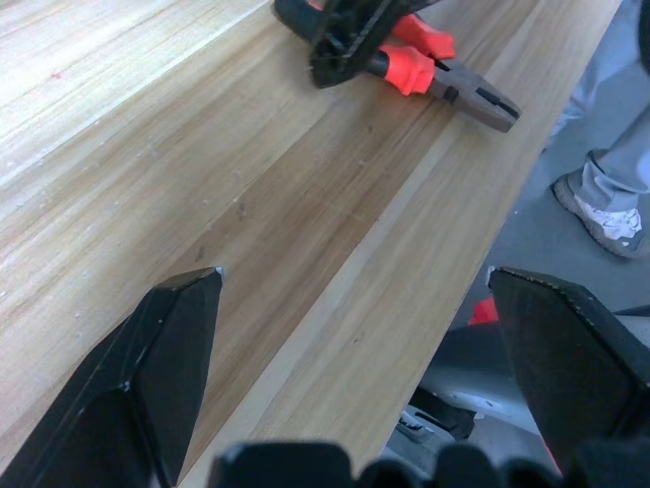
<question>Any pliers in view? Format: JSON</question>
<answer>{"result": true}</answer>
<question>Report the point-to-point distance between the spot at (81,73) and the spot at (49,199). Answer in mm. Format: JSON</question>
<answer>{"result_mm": 70}</answer>
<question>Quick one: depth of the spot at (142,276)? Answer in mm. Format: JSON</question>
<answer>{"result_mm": 160}</answer>
